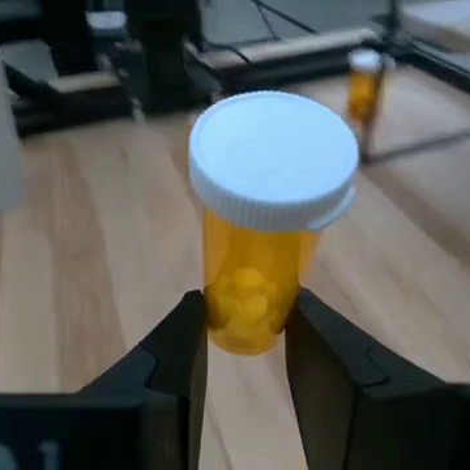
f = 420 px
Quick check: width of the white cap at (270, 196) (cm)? 2.5 centimeters
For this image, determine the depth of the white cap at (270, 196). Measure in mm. 59 millimeters
